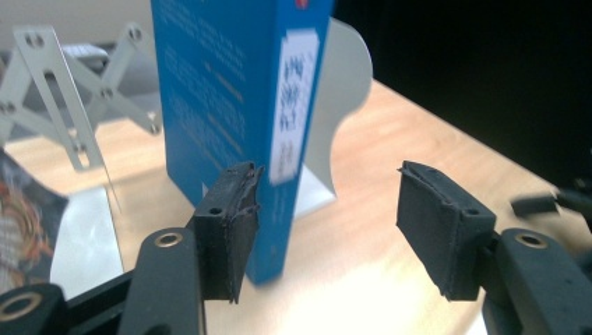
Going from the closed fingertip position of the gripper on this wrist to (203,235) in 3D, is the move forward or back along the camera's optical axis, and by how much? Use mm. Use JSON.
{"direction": "back", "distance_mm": 45}

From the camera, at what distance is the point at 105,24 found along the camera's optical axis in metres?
1.21

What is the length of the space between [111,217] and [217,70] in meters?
0.20

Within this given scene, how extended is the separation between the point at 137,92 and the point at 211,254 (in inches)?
69.81

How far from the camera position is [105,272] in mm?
245

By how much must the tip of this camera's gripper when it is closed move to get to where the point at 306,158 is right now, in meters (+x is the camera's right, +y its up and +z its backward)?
(0.002, 0.019, -0.253)

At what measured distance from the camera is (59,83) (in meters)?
0.24

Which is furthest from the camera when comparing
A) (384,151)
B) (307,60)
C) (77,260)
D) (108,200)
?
(384,151)

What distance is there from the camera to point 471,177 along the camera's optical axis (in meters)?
0.40

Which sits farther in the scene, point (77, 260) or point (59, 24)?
point (59, 24)

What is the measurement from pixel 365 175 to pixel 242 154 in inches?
8.95

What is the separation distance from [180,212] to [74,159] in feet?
0.36

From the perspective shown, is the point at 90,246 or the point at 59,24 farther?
the point at 59,24

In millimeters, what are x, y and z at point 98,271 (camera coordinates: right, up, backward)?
(-161, -85, -245)

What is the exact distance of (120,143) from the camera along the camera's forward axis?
1.206ft

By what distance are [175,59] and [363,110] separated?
1.106 ft

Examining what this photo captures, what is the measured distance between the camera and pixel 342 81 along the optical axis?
281mm

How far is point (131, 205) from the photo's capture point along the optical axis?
0.982 ft

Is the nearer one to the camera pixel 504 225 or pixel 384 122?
pixel 504 225

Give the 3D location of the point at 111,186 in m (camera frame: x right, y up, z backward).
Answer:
(-0.193, -0.019, -0.314)

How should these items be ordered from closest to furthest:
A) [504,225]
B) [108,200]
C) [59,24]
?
[108,200], [504,225], [59,24]

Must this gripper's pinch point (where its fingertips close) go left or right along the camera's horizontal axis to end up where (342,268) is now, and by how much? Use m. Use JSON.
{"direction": "right", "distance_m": 0.033}

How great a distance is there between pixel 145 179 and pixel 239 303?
17.5 centimetres

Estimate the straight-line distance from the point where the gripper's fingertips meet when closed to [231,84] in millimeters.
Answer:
91

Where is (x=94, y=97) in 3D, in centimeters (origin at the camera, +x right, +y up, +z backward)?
(-18.1, 6.3, -27.0)

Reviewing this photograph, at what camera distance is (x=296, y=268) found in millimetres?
271

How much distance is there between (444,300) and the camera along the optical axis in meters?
0.27
